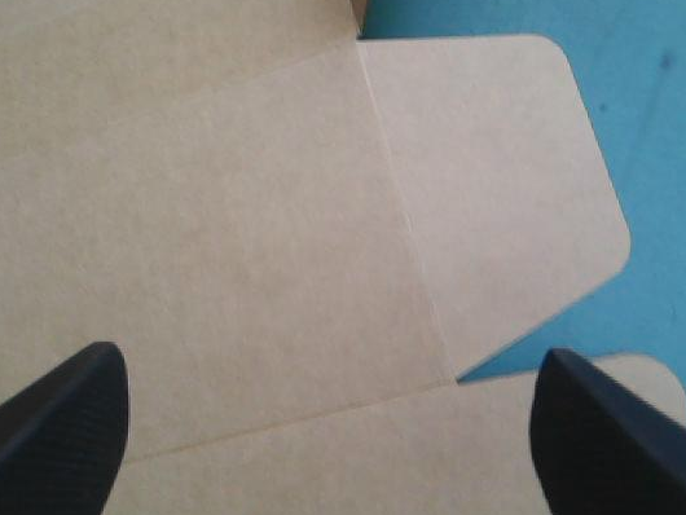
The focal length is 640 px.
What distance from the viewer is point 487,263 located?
12.71 inches

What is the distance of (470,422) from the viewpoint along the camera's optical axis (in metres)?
0.313

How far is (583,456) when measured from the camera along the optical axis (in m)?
0.105

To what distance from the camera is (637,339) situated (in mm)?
304

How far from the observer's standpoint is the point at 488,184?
1.079 ft

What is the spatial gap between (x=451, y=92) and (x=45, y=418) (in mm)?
291

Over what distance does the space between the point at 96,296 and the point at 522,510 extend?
248 mm

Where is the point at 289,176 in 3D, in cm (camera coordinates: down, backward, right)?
(-4.5, -35.2, -3.0)

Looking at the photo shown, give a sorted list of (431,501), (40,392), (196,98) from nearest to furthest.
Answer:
(40,392) < (431,501) < (196,98)

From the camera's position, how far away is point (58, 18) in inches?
15.77

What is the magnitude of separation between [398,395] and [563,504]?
0.694 ft

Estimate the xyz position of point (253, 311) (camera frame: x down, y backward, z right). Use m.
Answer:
(0.029, -0.344, -0.048)

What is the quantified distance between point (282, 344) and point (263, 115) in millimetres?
130

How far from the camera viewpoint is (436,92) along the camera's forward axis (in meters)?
0.342

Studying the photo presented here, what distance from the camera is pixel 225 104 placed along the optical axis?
367 millimetres

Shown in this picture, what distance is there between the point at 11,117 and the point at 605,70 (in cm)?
34.8

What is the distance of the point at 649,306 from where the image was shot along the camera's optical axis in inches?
12.01

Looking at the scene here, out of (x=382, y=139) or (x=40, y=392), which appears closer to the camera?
(x=40, y=392)

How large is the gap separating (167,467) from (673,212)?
11.10 inches

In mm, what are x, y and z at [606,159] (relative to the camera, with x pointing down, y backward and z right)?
(-48, -319, 130)

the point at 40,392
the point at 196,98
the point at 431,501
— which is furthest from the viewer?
the point at 196,98

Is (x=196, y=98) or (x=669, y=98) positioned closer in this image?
(x=669, y=98)
